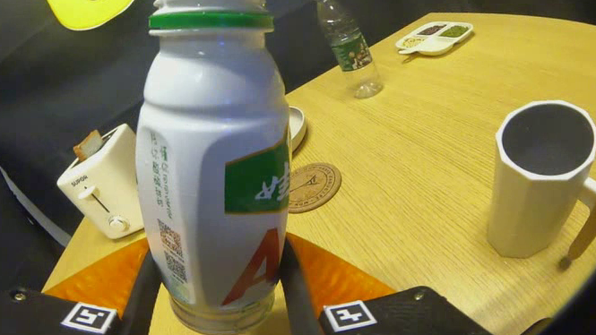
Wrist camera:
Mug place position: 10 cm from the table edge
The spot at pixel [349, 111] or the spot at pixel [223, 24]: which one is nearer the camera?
The spot at pixel [223, 24].

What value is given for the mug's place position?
The mug's place position is given as 10 cm from the table edge.

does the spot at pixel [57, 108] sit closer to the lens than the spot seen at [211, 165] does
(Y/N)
N.

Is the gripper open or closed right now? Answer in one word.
Open

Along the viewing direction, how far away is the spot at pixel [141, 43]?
59.7 centimeters.

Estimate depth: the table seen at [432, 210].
28.5 centimeters.

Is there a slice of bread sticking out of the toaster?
Yes, a slice of bread is sticking out of the toaster.

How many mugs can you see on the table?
There is one mug on the table.

